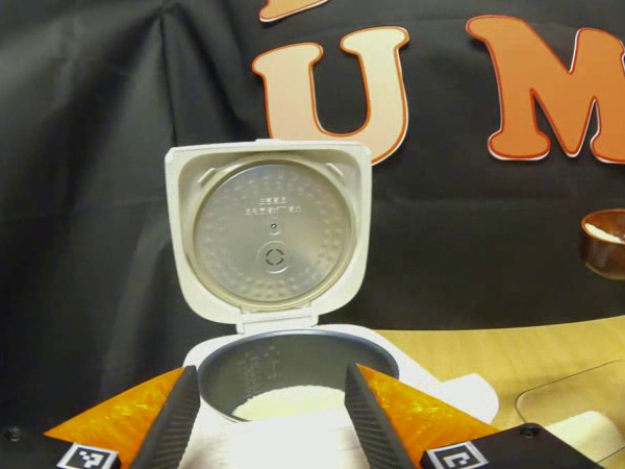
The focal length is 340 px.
(1) What is the depth value of the surface at <390, 30>?
Solution: 51.2 centimeters.
(2) Quick check: how far is the surface at <375, 66> from the surface at <58, 328>?
Solution: 85.7 centimeters.
(3) How far off is the surface at <453, 200> from whoever took this picture?
Solution: 56.1 centimeters.
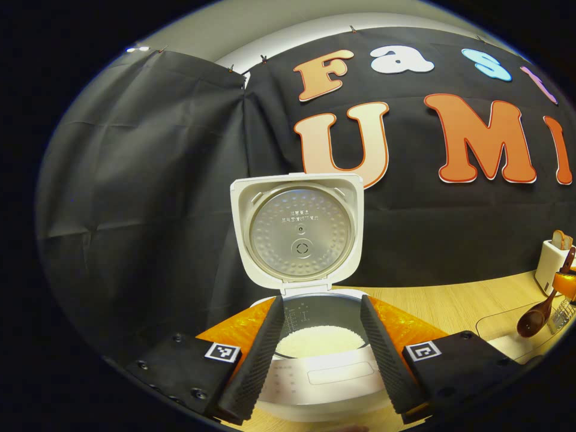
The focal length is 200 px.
(4) What is the depth value of the open rice cooker near <299, 239>?
Solution: 35.8 centimeters.
(5) Quick check: how far is the surface at <312, 359> from the open rice cooker near <299, 239>?
Solution: 24.3 centimeters.
(6) How far off is the surface at <207, 132> from whoever took this picture?
Solution: 70.6 centimeters.
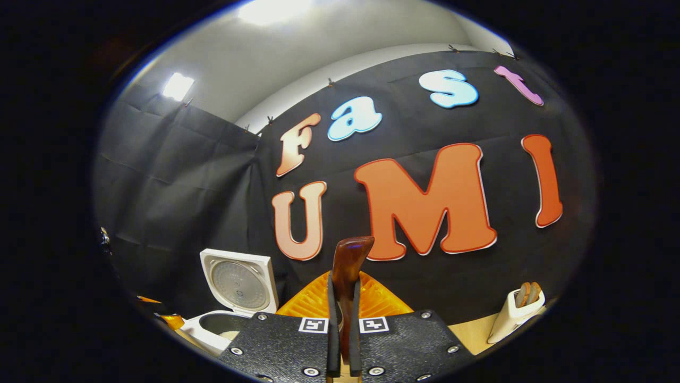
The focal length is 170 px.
(7) What is the depth value of the wooden spoon near <346, 266>?
Solution: 10.6 centimeters.
(8) Quick check: how far is the wooden spoon near <346, 266> from the surface at <478, 175>?
Solution: 40.3 centimeters.
(9) How far off is the surface at <364, 321> from whoever took this picture?
Solution: 6.4 centimeters.
